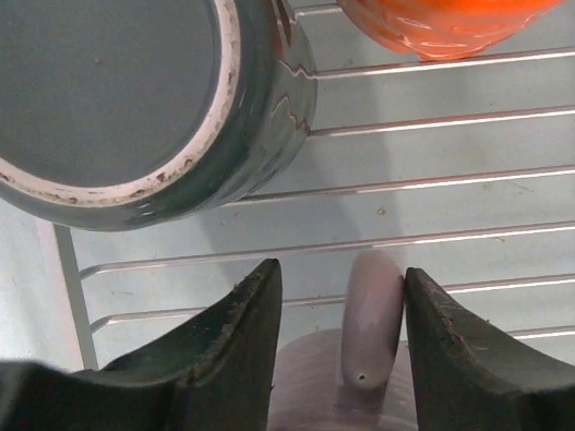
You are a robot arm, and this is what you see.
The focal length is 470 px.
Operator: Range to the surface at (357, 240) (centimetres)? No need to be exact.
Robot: Roughly 24 cm
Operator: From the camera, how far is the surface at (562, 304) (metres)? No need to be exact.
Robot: Roughly 0.23 m
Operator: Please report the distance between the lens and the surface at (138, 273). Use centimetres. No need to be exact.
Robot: Roughly 26 cm
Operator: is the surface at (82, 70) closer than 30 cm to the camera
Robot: Yes
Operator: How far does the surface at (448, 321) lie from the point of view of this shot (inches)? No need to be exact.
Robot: Roughly 4 in
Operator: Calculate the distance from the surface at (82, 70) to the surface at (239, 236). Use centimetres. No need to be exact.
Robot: Roughly 15 cm
